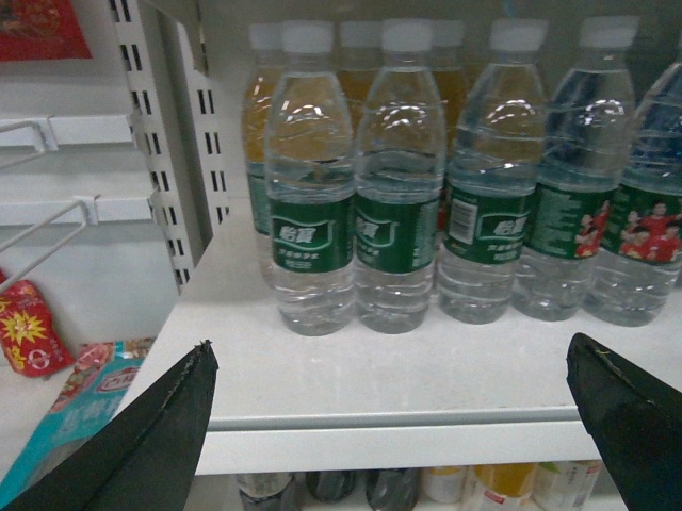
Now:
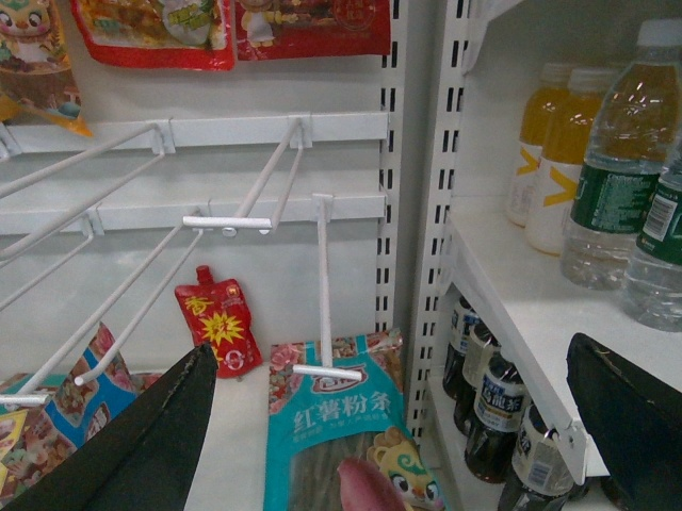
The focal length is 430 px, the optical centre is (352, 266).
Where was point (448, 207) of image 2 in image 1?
[227, 208]
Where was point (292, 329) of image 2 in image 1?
[101, 329]
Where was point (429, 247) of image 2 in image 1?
hidden
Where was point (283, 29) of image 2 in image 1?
out of view
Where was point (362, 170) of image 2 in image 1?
[132, 173]
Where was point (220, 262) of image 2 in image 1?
[12, 263]
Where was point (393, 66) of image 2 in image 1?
[139, 69]
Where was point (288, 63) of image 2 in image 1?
[19, 66]
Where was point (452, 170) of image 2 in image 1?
[222, 172]
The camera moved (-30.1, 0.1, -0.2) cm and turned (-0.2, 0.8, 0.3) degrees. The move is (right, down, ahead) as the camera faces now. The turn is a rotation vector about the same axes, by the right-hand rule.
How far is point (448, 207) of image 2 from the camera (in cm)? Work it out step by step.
Match in image 1: (227, 208)
Lens distortion: small
With the camera's turn undone = (227, 208) rotated by (0.2, -0.8, -0.3) degrees = (220, 207)
Disparity in x = 220 - 448 = -228 px
Pixels from centre = 220 - 352 = -132 px
Depth = (focal length × move right - pixels from centre × move ahead) / disparity = (430 × (-30.1) - (-132) × (-0.2)) / (-228) = (-12943 - 26.4) / (-228) = -12969.4 / (-228) = 56.9 cm
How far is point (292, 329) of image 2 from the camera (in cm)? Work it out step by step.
Match in image 1: (101, 329)
Lens distortion: small
With the camera's turn undone = (101, 329) rotated by (0.2, -0.8, -0.3) degrees = (93, 329)
Disparity in x = 93 - 292 = -199 px
Pixels from centre = 93 - 352 = -259 px
Depth = (focal length × move right - pixels from centre × move ahead) / disparity = (430 × (-30.1) - (-259) × (-0.2)) / (-199) = (-12943 - 51.8) / (-199) = -12994.8 / (-199) = 65.3 cm
